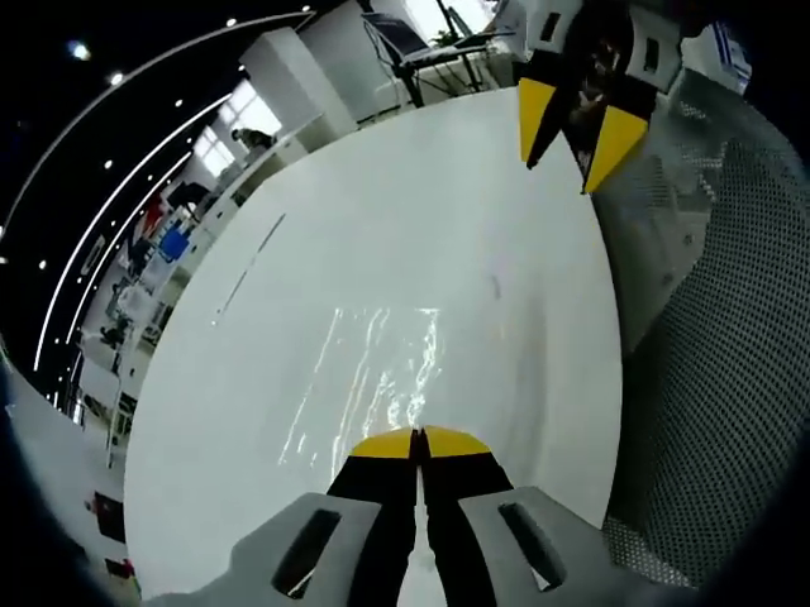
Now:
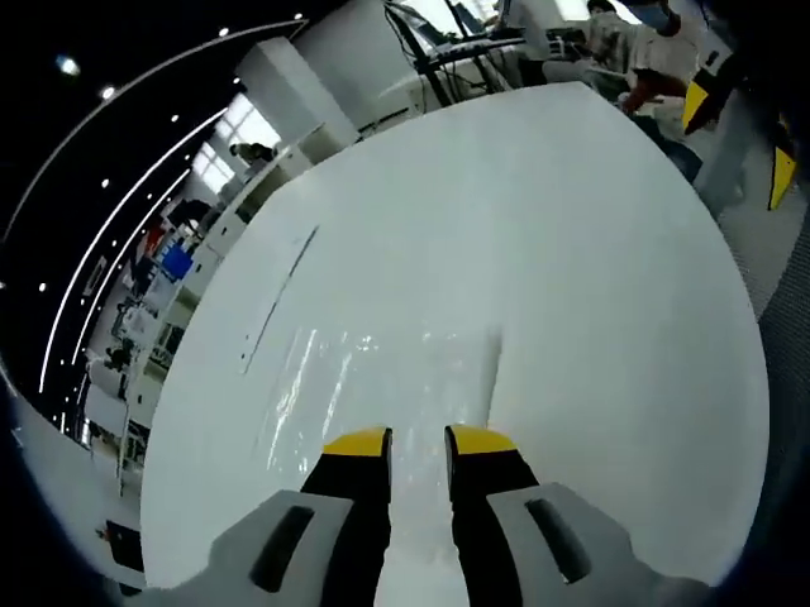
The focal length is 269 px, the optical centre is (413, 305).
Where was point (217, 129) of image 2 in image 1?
[220, 114]
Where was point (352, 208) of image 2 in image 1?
[311, 199]
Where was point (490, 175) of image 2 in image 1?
[406, 173]
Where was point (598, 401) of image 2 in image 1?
[409, 330]
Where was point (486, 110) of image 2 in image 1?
[437, 114]
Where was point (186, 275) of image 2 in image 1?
[182, 255]
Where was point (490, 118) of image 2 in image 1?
[435, 122]
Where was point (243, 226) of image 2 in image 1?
[236, 211]
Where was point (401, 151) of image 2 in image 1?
[360, 151]
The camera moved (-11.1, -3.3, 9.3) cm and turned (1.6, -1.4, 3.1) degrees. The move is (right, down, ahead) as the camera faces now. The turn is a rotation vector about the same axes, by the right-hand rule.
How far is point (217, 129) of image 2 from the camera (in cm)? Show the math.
In image 1: (220, 114)
Lens distortion: too large to triangulate
Depth by eye ≈ 369.6 cm
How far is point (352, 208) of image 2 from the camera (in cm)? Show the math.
In image 1: (311, 199)
Lens distortion: too large to triangulate
Depth by eye ≈ 43.2 cm
